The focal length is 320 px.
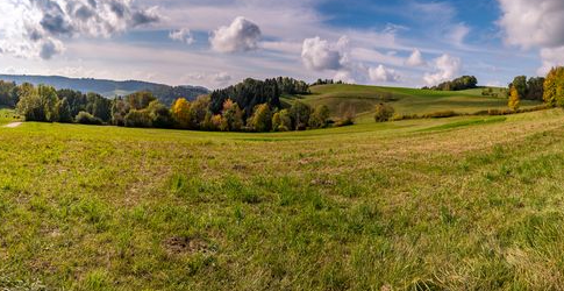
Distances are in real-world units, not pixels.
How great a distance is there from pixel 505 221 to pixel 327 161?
10.4m

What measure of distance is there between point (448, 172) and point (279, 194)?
28.0ft

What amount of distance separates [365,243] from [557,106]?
337 ft

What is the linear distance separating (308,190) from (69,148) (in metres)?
14.4

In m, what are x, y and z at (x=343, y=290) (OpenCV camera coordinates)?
(0.85, 2.08, 4.85)

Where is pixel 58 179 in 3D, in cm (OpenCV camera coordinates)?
(-794, 123, 1068)

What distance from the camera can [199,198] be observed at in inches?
387

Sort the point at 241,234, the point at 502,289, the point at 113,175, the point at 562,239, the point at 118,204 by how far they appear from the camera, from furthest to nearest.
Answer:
the point at 113,175, the point at 118,204, the point at 241,234, the point at 562,239, the point at 502,289

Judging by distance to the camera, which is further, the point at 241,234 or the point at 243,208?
the point at 243,208

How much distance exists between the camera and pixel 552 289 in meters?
3.89

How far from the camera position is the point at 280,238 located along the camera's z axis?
7.02m

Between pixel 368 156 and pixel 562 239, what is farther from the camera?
pixel 368 156

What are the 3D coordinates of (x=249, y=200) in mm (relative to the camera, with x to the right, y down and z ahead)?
(-1058, 1690, 9910)

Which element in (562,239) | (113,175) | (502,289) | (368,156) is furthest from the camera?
(368,156)

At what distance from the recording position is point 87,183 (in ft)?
34.5

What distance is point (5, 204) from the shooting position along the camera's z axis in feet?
25.3

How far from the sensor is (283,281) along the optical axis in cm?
495

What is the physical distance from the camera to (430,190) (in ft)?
38.0

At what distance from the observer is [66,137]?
2213cm

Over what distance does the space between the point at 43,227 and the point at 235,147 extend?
20.4 m

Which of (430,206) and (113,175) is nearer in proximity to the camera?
(430,206)

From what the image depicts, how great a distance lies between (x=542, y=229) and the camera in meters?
6.14

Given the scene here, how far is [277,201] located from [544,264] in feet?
20.7
